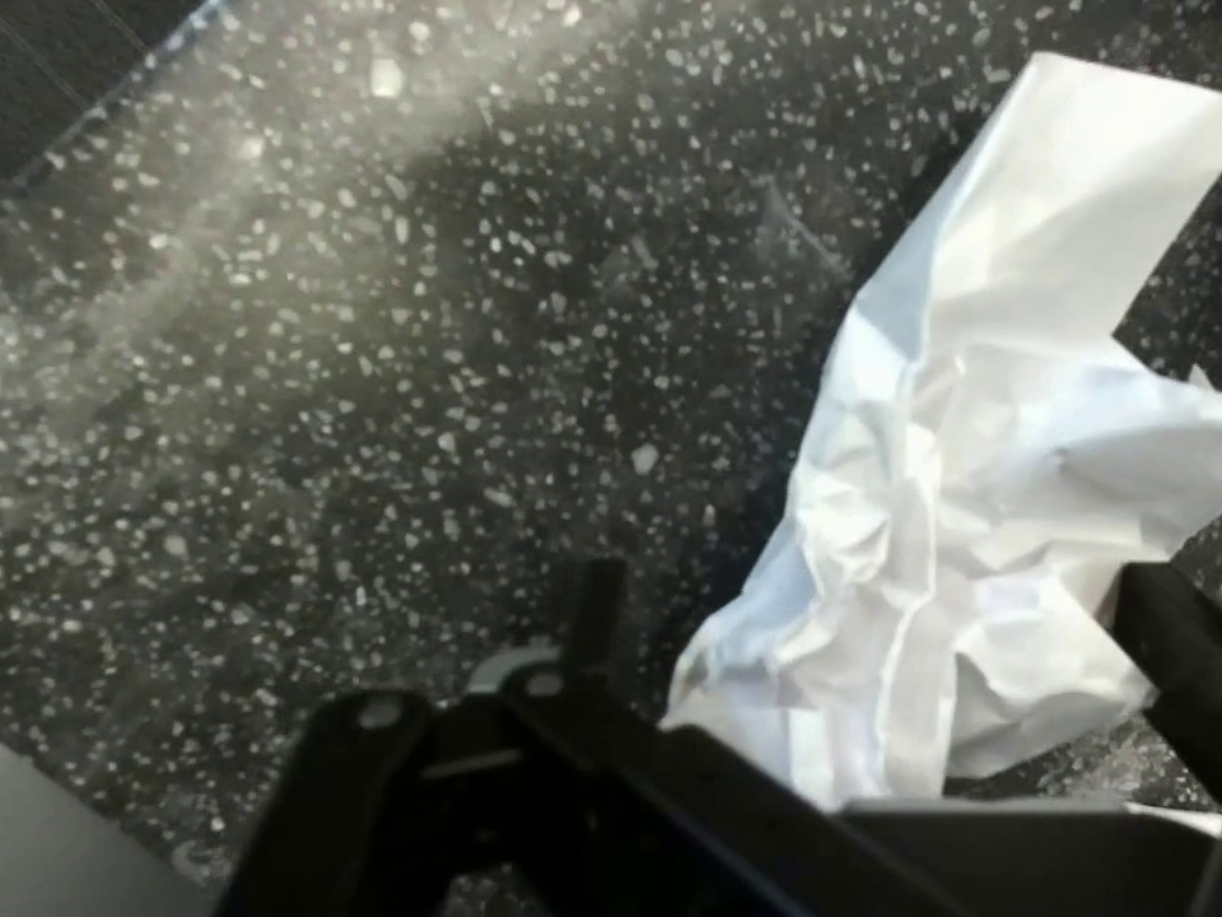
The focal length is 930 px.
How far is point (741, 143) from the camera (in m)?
0.15
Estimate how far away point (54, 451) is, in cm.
14.9
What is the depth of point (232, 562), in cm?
15.9
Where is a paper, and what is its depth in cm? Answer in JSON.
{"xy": [938, 522], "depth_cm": 14.5}
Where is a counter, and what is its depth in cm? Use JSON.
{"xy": [455, 382], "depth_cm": 15.7}
